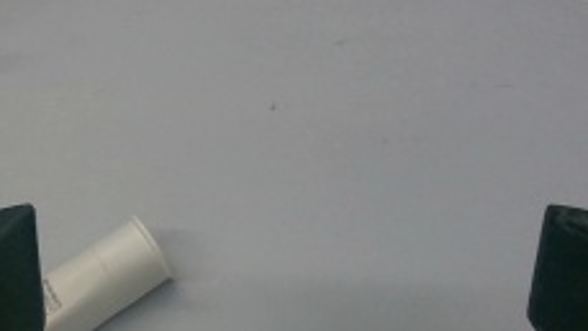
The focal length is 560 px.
I want to know how far the spot at pixel (86, 26) is from the tube seen at (101, 283). I need it in millimetres. -> ~183mm
